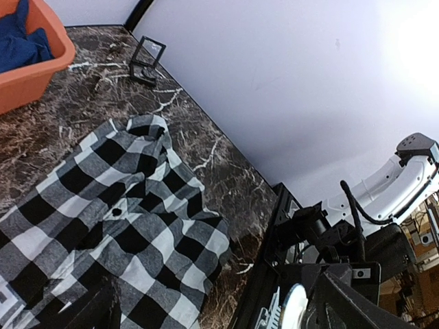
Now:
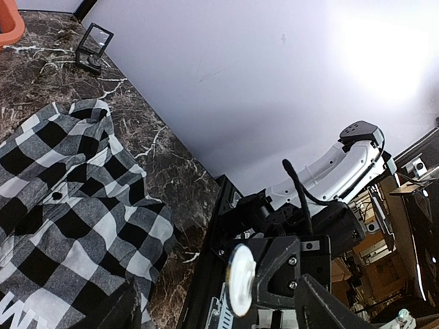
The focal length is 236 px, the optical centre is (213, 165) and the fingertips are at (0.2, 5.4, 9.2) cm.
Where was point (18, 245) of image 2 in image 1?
[78, 259]
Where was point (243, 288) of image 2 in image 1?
[294, 323]
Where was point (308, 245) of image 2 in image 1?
[359, 272]
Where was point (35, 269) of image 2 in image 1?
[94, 281]
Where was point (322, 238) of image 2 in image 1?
[373, 267]
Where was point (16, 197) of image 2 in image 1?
[77, 218]
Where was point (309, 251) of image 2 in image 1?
[359, 279]
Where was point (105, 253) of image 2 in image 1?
[162, 267]
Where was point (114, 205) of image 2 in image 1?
[173, 221]
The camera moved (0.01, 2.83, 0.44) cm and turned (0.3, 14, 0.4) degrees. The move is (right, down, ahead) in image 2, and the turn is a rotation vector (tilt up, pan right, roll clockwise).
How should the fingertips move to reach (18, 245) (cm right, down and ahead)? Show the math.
In image 1: (78, 259)
Lens distortion: too large to triangulate
Estimated depth ≈ 18.6 cm
Right of the camera ≈ -21.5 cm
Down from the camera ≈ 8.8 cm
From the fingertips = (right, down, depth) − fingertips = (-21.5, 8.8, 18.6) − (0.2, 5.4, 9.2) = (-21.7, 3.4, 9.4) cm
Between the fingers? no
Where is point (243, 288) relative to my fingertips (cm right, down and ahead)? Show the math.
In image 1: (294, 323)
Lens distortion: too large to triangulate
Estimated depth ≈ 11.9 cm
Right of the camera ≈ 1.7 cm
Down from the camera ≈ 6.9 cm
From the fingertips = (right, down, depth) − fingertips = (1.7, 6.9, 11.9) − (0.2, 5.4, 9.2) = (1.5, 1.5, 2.7) cm
Between the fingers? no
